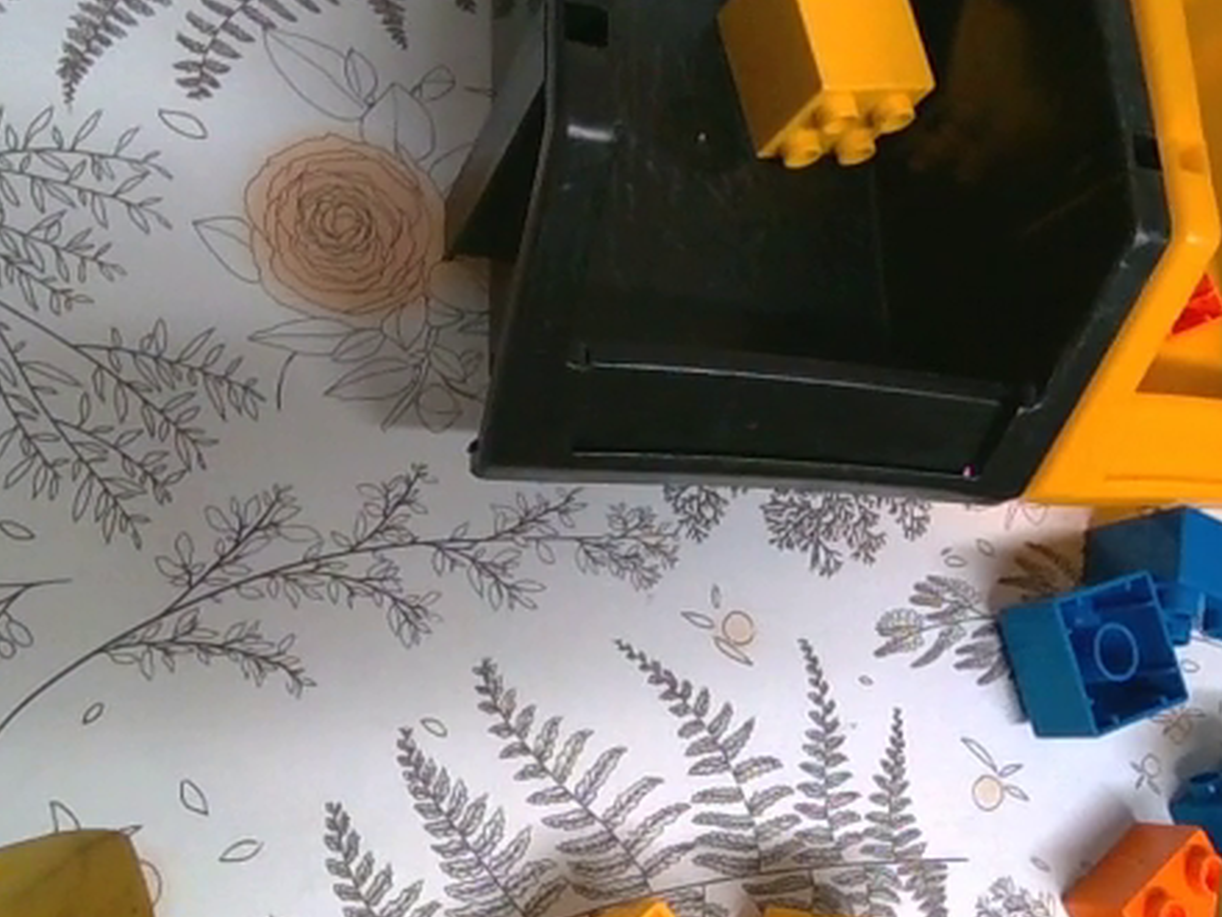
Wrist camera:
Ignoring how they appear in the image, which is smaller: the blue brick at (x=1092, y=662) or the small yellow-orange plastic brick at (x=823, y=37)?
The blue brick
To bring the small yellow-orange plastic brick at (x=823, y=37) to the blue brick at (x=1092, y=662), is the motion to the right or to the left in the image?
Right
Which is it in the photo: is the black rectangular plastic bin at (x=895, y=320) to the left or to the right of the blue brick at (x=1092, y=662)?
Left
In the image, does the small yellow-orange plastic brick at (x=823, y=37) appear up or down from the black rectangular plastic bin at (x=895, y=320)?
Up
